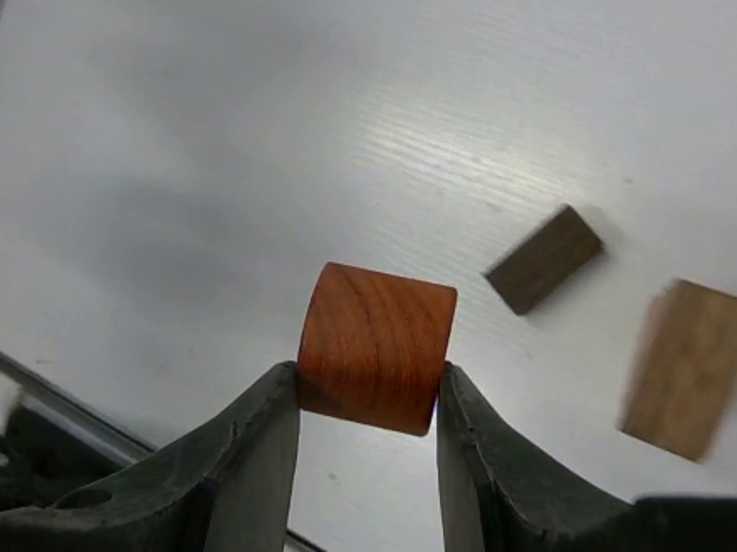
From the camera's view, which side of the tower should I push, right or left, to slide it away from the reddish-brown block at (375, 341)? left
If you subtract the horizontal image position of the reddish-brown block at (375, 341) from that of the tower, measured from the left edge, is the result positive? yes
